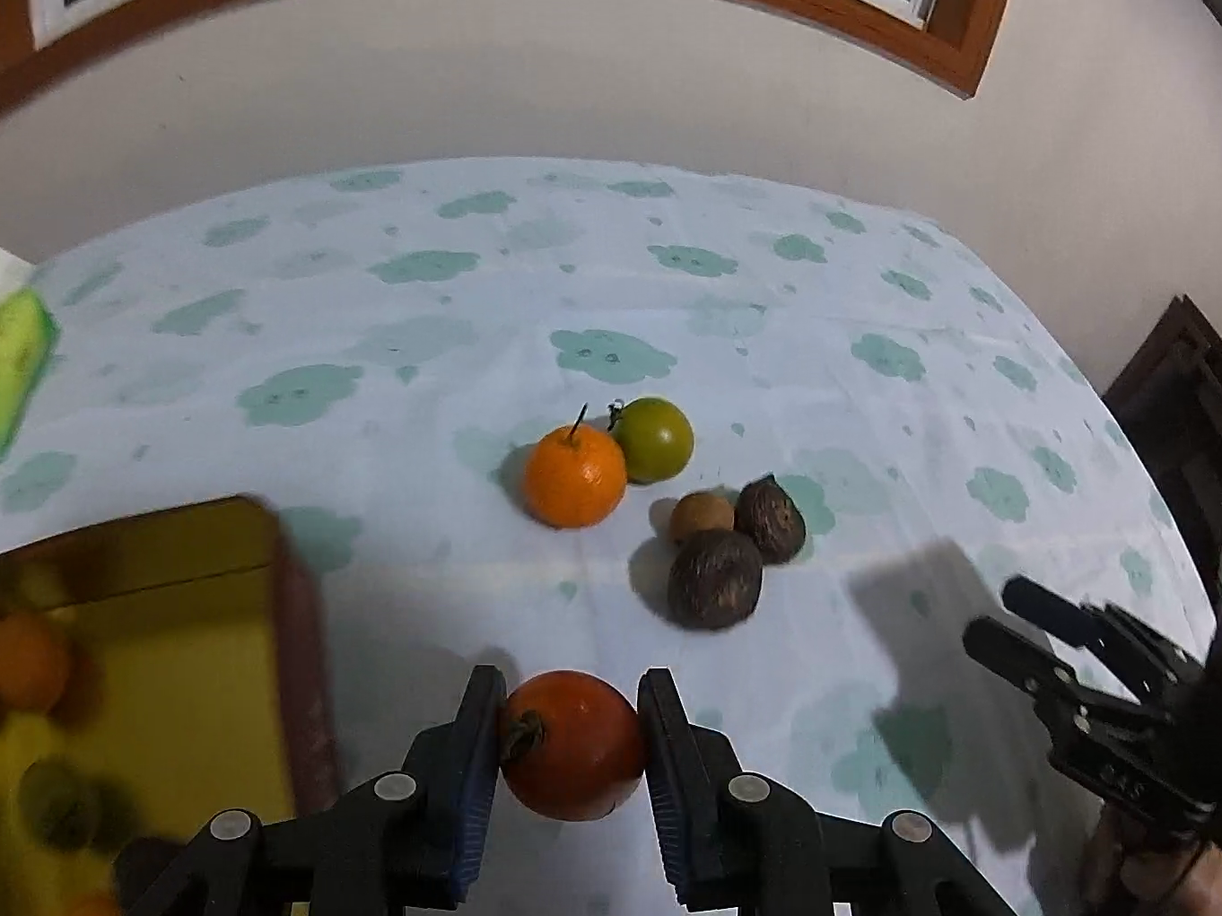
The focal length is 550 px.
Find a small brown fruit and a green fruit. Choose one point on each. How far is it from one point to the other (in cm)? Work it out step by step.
Small brown fruit: at (702, 516), depth ≈ 20.9 cm
Green fruit: at (653, 438), depth ≈ 21.7 cm
Difference in the image plane ≈ 3.6 cm
Depth difference = 21.7 - 20.9 = 0.8 cm
Total distance = sqrt(difference in the image plane^2 + depth difference^2) = sqrt(3.6^2 + 0.8^2) = 3.7 cm
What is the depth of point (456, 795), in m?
0.076
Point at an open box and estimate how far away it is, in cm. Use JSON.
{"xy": [117, 560], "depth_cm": 15.8}
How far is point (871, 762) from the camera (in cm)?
18.1
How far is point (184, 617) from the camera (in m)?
0.179
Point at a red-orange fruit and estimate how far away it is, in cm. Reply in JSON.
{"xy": [573, 744], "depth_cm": 9.8}
